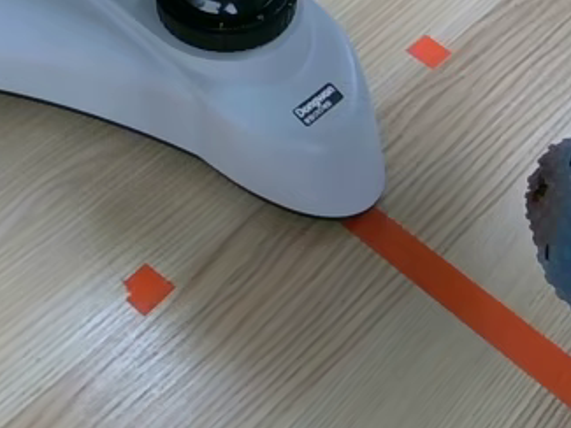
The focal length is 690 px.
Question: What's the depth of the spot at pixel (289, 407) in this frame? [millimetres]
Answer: 295 millimetres

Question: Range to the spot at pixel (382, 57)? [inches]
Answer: 15.9 inches

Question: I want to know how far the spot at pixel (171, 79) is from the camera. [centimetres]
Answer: 30.3 centimetres

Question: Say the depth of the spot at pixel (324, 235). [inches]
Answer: 13.3 inches

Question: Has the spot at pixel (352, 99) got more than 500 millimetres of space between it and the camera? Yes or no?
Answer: No

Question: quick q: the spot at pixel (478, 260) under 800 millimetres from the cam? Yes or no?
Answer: Yes

